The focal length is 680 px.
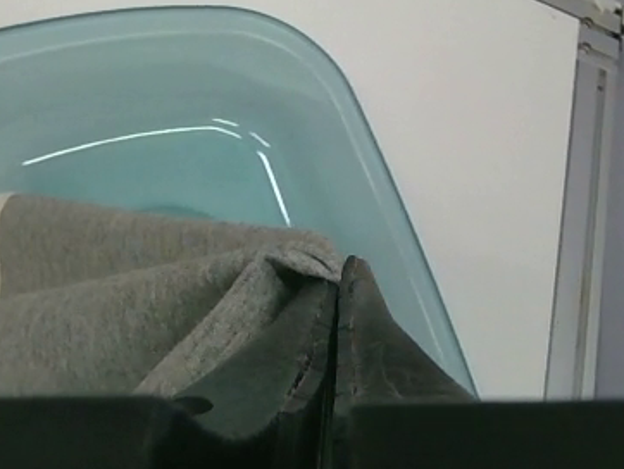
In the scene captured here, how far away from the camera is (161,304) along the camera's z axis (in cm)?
16.1

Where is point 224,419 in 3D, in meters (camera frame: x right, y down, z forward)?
(-0.008, 0.018, 0.069)

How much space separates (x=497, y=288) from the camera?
0.490 metres

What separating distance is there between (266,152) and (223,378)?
1.213 feet

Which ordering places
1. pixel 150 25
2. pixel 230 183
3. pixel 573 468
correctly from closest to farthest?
pixel 573 468 → pixel 150 25 → pixel 230 183

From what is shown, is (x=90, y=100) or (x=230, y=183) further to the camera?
(x=230, y=183)

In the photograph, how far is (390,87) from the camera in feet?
1.681

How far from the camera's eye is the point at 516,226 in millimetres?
510

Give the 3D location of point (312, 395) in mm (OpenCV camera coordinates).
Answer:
(0, 19, 84)

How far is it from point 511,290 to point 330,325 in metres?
0.408

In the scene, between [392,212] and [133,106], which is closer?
[392,212]

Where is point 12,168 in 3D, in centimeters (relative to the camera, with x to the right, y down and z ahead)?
(-17.2, -3.9, 40.6)

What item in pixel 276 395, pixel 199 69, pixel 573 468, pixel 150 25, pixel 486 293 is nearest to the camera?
pixel 573 468

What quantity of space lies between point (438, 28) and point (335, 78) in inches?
7.45

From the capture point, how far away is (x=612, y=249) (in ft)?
1.773

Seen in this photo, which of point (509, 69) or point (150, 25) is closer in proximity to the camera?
point (150, 25)

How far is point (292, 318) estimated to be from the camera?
0.359 ft

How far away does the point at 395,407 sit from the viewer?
0.114ft

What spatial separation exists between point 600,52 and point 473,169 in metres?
0.208

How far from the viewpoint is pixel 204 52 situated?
1.327ft

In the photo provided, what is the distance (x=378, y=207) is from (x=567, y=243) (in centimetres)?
21.7

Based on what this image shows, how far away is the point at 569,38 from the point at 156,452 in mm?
621

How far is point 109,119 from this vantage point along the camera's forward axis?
41.8cm
